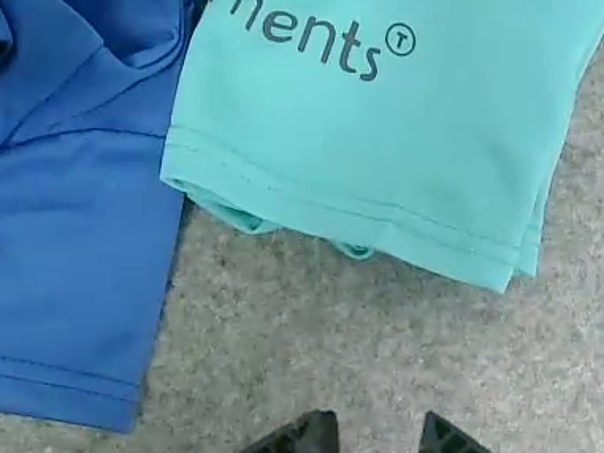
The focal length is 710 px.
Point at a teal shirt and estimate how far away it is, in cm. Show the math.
Location: (390, 114)
Opposite edges: (197, 28), (571, 115)
Span in the image = sqrt((571 - 197)^2 + (115 - 28)^2) = 384 px
Actual span ≈ 13.5 cm
Distance from the camera = focal length * actual span / span in the image = 710 * 13.5 / 384 = 25.0 cm
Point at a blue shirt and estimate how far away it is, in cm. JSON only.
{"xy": [8, 254], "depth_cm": 23.8}
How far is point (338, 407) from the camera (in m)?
0.27
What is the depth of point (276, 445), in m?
0.12
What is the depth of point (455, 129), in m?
0.26
